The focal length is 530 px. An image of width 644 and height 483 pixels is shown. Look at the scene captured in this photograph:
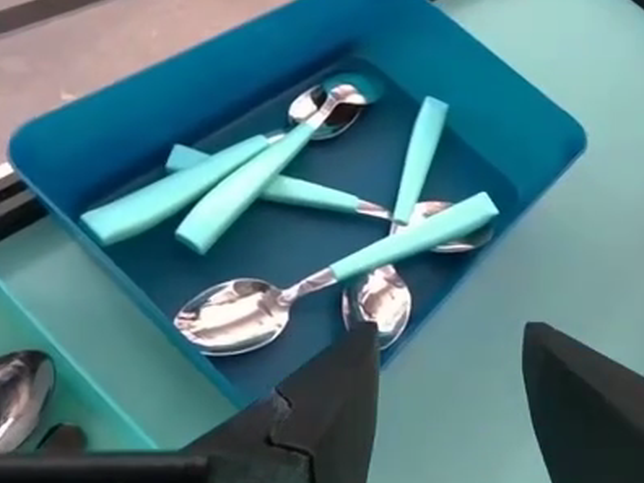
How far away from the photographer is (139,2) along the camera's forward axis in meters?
1.55

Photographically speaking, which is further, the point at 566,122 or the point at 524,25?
the point at 524,25

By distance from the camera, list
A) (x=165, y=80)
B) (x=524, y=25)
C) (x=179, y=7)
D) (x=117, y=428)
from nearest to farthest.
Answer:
(x=117, y=428)
(x=165, y=80)
(x=524, y=25)
(x=179, y=7)

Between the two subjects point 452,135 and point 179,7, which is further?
point 179,7

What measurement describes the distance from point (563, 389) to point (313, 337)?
21.6 cm

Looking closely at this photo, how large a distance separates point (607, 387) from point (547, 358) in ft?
0.06

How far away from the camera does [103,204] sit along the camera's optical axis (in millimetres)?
310

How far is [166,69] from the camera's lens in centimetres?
28.4

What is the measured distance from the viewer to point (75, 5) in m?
1.51

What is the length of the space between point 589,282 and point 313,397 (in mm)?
317

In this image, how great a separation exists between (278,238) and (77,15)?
1452mm

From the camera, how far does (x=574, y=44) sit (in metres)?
0.45

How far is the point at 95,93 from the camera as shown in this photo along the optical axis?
10.39 inches

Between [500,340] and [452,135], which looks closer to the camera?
[500,340]

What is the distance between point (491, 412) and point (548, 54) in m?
0.32

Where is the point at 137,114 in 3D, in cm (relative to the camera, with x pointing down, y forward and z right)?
(-6.5, 29.0, -9.3)

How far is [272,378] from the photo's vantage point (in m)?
0.28

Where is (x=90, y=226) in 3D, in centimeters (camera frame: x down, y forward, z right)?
(-0.7, 27.2, -10.9)

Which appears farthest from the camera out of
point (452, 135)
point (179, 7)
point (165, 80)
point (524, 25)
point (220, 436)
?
point (179, 7)

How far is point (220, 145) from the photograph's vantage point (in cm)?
33.9

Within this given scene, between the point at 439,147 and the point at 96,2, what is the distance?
4.802 ft

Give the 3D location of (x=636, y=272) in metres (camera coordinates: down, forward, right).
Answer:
(0.022, 0.341, 0.221)

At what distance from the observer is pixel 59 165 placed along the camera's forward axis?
10.83 inches
